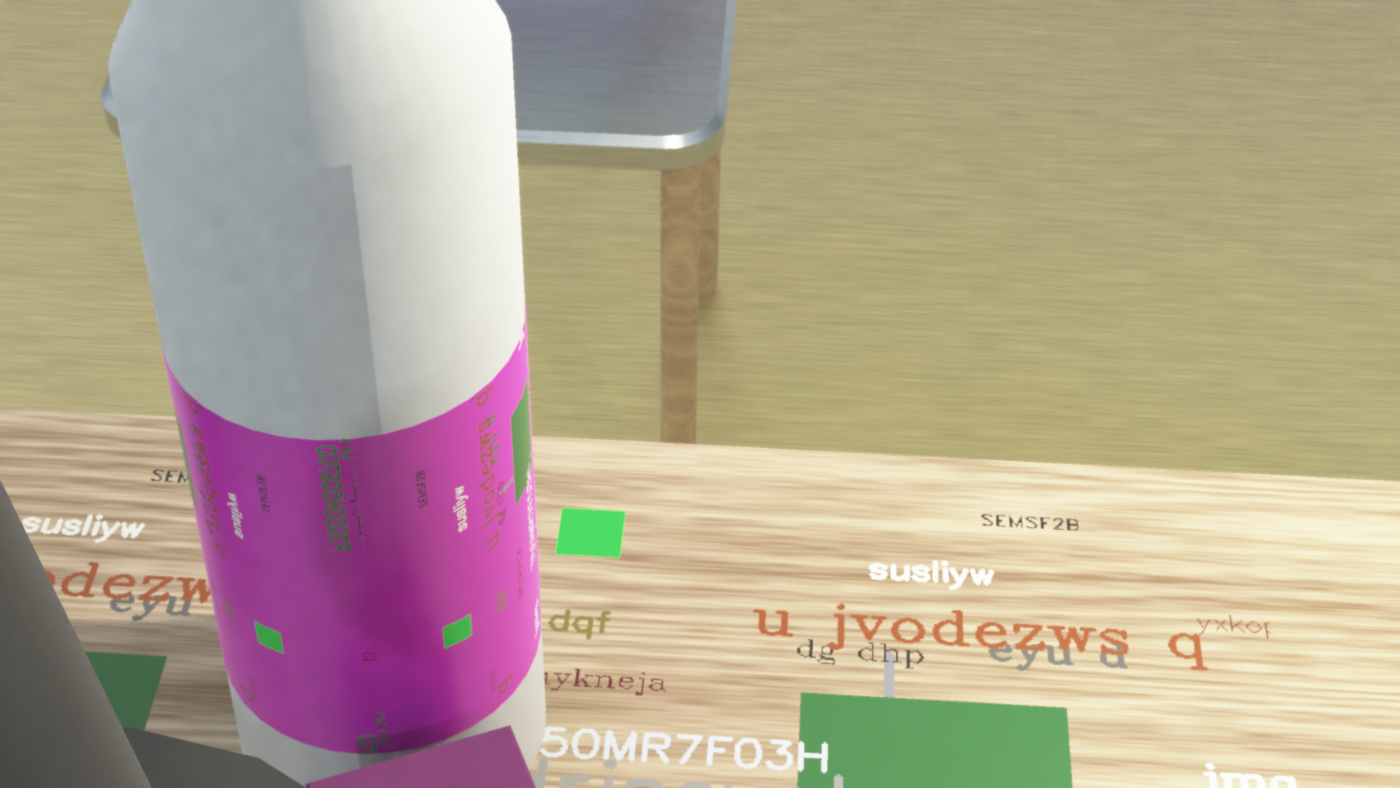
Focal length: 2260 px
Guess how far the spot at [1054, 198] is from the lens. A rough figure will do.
226 centimetres

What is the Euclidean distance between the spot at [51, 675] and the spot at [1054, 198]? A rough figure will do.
203 centimetres

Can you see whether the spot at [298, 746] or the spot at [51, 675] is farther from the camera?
the spot at [298, 746]

